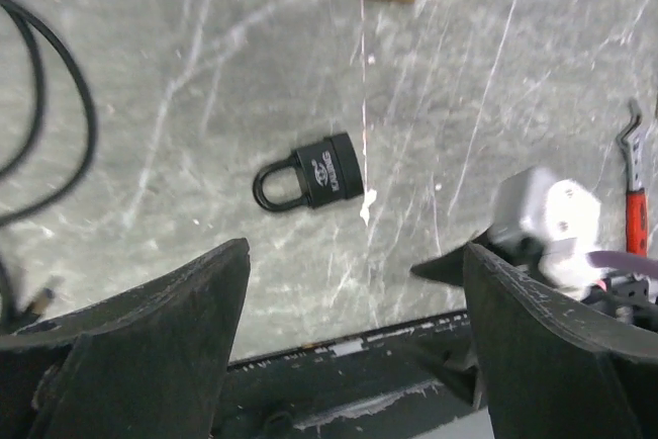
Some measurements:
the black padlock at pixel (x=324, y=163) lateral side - Left
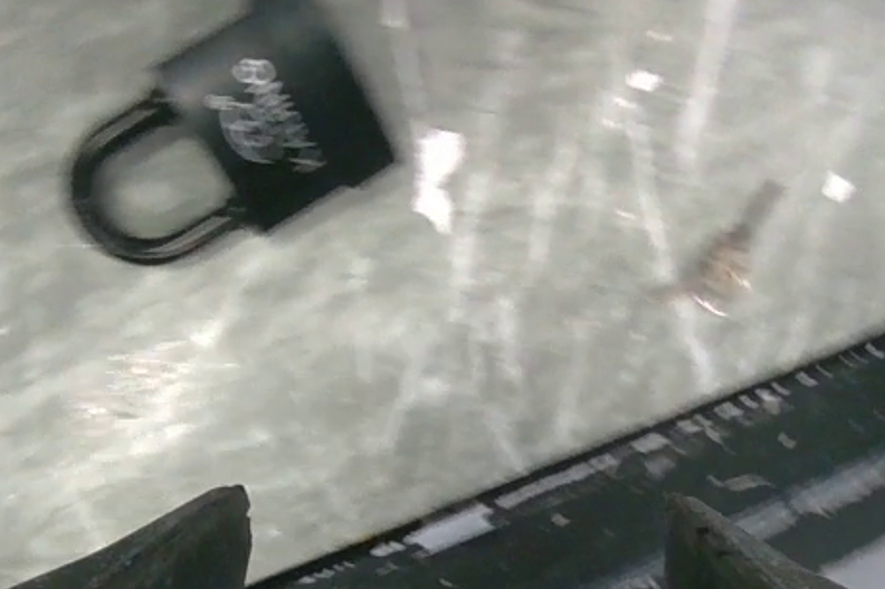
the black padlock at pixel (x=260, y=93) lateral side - Left
